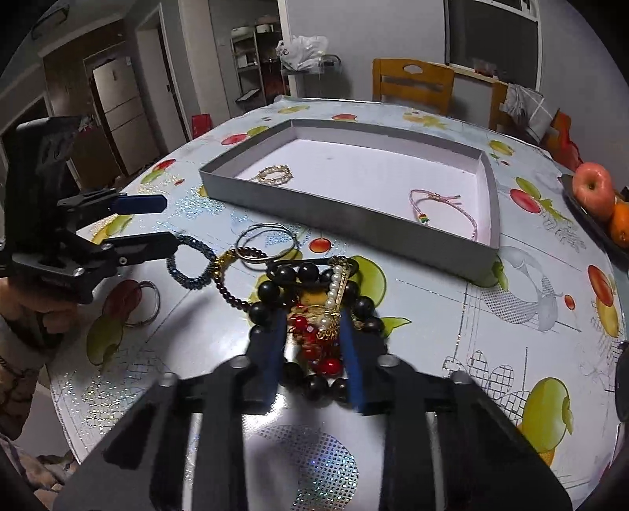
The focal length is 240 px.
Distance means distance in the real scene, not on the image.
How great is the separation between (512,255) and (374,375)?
0.190 metres

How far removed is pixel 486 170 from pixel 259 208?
9.93 inches

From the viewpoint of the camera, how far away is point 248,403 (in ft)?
0.211

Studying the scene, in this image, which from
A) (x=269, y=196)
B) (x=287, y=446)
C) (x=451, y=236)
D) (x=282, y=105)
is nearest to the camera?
(x=287, y=446)

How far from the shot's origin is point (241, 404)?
0.064m

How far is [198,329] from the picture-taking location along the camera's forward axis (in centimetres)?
14.9

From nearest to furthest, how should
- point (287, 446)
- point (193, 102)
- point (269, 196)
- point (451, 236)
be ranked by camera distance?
point (287, 446)
point (451, 236)
point (269, 196)
point (193, 102)

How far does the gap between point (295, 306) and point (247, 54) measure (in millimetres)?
2763

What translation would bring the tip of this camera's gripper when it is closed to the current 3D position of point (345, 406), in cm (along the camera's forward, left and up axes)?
(-2.0, -1.6, -4.2)

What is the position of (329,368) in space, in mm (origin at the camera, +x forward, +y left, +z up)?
(117, -9, -58)

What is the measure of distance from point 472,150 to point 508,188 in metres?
0.078

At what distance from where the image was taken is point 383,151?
0.302 metres

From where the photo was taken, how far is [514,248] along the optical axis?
16.9cm

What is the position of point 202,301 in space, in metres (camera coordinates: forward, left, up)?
(0.165, 0.081, -0.032)

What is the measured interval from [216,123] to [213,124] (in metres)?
0.036

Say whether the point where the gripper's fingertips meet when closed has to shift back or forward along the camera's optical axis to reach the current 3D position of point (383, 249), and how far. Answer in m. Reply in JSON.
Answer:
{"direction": "forward", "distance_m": 0.051}

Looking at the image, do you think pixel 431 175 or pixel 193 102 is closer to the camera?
pixel 431 175

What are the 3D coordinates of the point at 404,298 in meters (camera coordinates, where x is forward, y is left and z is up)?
(0.152, -0.062, -0.027)

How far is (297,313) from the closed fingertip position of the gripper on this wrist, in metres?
0.015

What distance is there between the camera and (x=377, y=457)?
0.286 feet

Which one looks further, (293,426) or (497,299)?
(497,299)

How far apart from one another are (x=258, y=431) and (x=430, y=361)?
10.4 centimetres

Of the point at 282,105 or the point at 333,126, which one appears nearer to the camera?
the point at 333,126

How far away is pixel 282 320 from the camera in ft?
0.373

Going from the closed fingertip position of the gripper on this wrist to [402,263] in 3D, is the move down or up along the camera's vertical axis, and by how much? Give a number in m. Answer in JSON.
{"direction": "up", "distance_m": 0.032}

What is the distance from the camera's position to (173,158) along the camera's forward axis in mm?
404

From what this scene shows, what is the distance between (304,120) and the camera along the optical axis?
333 millimetres
